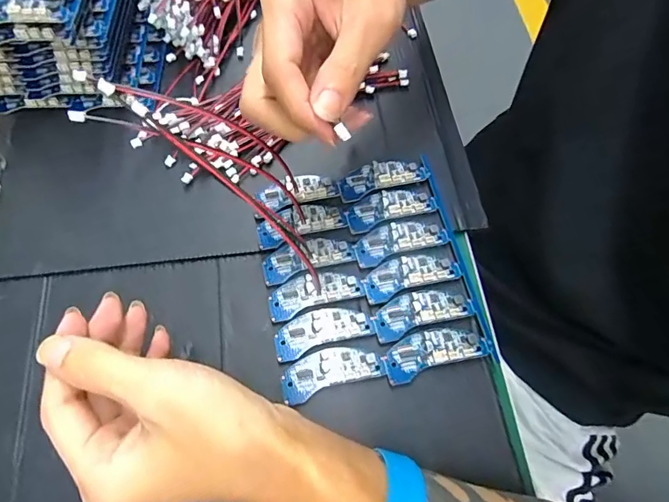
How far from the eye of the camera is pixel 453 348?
0.29m

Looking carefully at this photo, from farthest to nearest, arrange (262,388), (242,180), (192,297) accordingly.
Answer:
(242,180) > (192,297) > (262,388)

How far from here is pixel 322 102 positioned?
0.21 m

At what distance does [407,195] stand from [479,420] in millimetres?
157

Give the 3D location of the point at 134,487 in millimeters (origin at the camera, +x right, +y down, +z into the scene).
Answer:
(-80, 95, 175)

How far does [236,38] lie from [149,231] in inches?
7.94

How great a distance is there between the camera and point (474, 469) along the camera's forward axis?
267 millimetres

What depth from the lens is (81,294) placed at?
11.82 inches

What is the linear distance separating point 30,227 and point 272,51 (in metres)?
0.24

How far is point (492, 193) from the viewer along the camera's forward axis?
0.42 m

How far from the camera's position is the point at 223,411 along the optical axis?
17.7 centimetres

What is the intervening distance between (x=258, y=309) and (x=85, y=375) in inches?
5.30

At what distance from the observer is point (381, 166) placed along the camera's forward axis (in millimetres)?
342

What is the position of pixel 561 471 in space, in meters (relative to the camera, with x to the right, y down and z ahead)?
(0.210, 0.206, 0.438)

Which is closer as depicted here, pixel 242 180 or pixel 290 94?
pixel 290 94

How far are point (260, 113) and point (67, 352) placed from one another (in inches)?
5.67

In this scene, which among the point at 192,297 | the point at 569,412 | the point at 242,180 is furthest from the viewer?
the point at 569,412

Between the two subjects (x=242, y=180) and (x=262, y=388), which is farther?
(x=242, y=180)

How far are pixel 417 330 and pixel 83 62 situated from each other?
314mm

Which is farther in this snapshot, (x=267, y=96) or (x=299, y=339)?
(x=299, y=339)

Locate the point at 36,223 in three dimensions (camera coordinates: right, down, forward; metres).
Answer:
(-0.222, -0.021, 0.322)

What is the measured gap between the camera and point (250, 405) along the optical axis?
0.608 feet

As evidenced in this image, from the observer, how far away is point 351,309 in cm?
29.8
